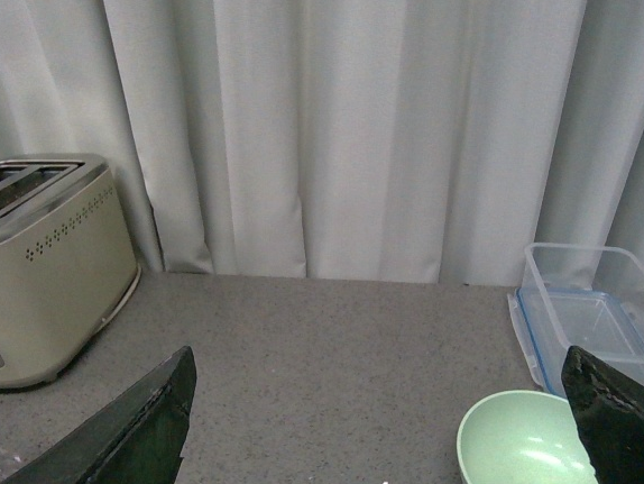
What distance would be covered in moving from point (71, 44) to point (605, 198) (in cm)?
67.3

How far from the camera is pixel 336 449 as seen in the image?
1.312 feet

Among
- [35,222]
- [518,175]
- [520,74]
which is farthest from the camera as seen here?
[518,175]

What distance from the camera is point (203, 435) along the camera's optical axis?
41.9 centimetres

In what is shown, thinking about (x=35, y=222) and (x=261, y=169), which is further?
(x=261, y=169)

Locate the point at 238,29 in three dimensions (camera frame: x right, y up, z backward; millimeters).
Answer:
(-90, 230, -492)

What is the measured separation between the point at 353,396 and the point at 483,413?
0.134 metres

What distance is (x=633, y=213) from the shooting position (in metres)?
0.592

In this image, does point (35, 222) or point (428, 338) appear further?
point (428, 338)

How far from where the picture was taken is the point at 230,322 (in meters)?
0.571

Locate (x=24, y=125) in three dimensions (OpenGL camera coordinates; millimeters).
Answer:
(-384, 151, -587)

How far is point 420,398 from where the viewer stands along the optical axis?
1.483ft

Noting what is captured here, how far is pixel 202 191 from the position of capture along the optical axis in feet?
2.050

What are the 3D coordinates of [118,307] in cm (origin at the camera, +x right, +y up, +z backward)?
(-27.0, -8.7, -59.5)

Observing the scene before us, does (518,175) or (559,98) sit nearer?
(559,98)

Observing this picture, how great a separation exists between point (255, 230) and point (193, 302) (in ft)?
0.423

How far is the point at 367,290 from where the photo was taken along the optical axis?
0.629m

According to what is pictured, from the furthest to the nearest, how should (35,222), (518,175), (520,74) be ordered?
1. (518,175)
2. (520,74)
3. (35,222)

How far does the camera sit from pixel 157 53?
509 mm

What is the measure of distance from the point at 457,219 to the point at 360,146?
172 millimetres

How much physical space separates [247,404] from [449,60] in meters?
0.435

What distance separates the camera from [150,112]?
1.759 ft

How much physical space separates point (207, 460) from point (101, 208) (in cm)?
33.3
